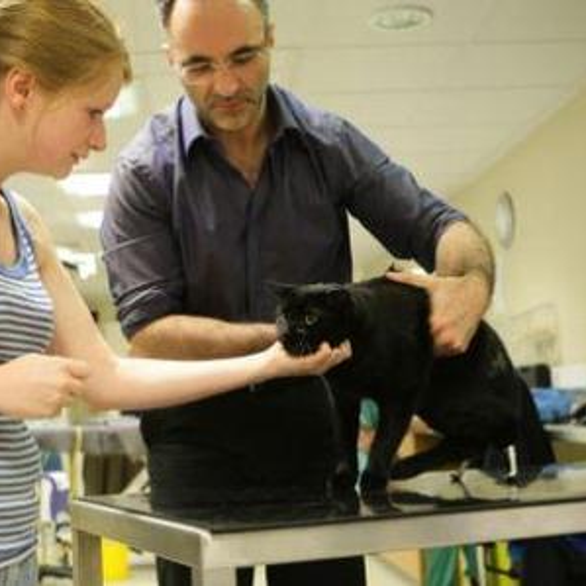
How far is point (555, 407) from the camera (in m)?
3.49
